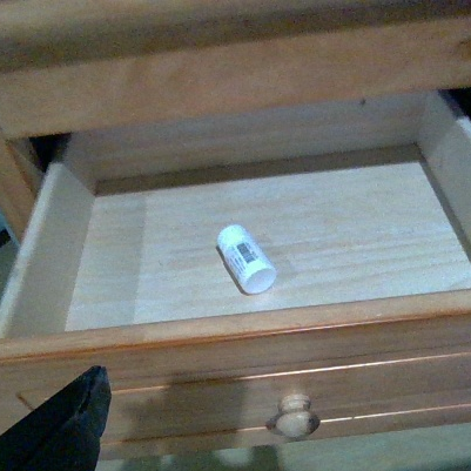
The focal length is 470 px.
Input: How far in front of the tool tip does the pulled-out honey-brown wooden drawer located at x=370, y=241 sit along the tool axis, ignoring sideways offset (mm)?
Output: 306mm
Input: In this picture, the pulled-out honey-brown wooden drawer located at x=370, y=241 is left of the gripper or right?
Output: Right
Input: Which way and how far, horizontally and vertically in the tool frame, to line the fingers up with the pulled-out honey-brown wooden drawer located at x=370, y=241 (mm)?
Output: Right by 97mm, down by 103mm
